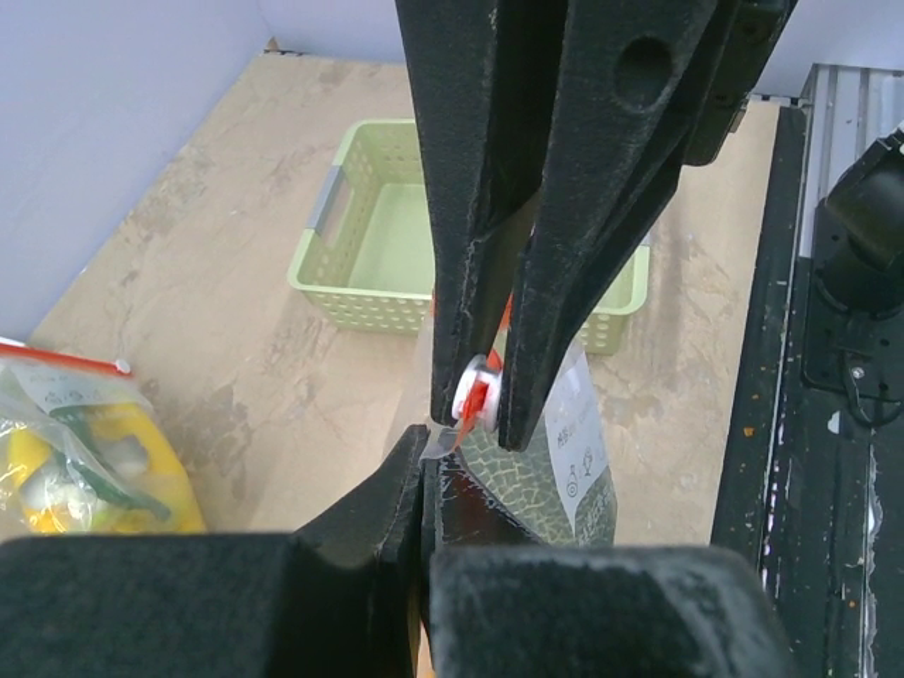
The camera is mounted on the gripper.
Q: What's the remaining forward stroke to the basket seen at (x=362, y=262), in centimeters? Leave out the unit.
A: 36.7
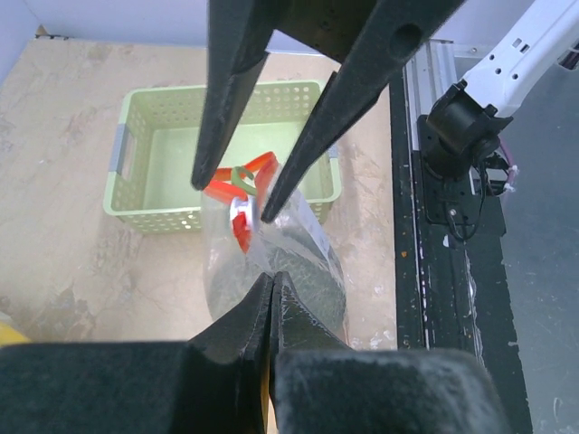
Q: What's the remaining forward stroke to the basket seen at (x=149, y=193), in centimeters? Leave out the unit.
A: 30.6
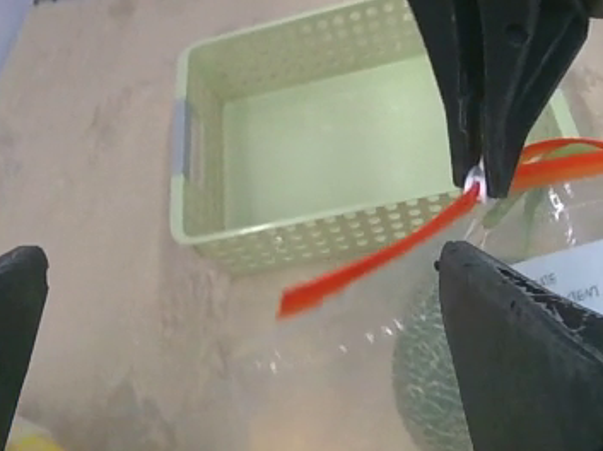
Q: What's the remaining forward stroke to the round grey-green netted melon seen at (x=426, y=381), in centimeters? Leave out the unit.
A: 5.1
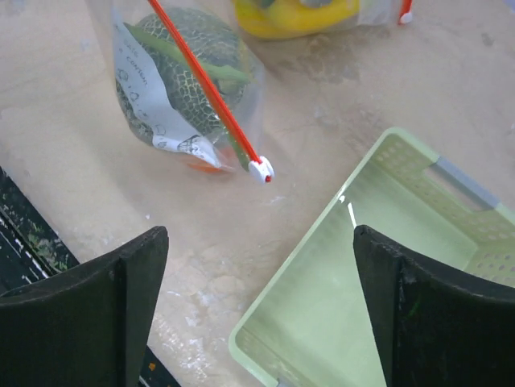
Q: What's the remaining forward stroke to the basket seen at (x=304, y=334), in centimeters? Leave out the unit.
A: 2.9
